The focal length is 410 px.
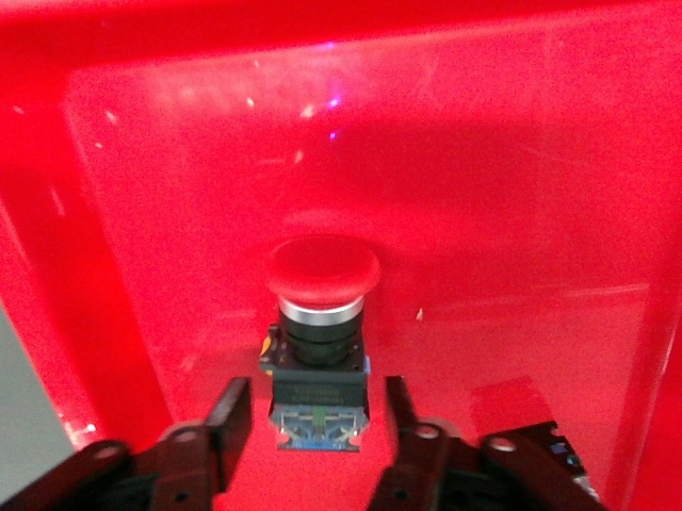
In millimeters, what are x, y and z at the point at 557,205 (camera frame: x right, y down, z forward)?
(76, -19, 146)

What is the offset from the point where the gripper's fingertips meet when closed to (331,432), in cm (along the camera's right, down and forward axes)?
(0.6, 0.2, -1.1)

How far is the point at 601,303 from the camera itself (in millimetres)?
162

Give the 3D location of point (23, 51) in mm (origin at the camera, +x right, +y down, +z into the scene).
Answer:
(-90, -59, 115)

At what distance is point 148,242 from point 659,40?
0.180 m

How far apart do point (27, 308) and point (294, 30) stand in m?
0.125

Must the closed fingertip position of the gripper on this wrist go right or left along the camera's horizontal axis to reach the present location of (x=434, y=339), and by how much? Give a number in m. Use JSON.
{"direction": "right", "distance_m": 0.047}

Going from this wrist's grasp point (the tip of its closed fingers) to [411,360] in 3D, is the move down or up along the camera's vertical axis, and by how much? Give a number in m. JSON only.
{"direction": "up", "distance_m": 0.020}

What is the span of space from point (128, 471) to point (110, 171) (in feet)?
0.316

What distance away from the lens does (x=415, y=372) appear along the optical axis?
0.580 feet

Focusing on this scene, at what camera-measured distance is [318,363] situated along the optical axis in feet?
0.474

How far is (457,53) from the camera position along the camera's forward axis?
12.6cm

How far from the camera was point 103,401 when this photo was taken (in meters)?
0.158

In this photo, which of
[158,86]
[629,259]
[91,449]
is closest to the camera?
[91,449]

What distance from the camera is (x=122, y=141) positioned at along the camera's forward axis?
13.8 cm

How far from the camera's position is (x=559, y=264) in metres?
0.155

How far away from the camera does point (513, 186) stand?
0.470ft

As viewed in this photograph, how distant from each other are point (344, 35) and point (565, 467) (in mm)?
188

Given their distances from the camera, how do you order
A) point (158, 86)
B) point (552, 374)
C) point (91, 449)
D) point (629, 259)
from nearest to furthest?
point (91, 449)
point (158, 86)
point (629, 259)
point (552, 374)

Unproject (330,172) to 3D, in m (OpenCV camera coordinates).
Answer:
(-0.005, -0.030, 0.142)

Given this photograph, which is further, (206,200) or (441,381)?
(441,381)

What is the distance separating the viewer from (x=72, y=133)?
13.7 centimetres

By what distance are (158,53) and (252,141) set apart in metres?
0.037

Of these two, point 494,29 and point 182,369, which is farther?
point 182,369

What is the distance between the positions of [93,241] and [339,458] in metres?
0.144

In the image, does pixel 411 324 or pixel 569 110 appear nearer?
pixel 569 110

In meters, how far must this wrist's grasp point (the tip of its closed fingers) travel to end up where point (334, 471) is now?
0.056
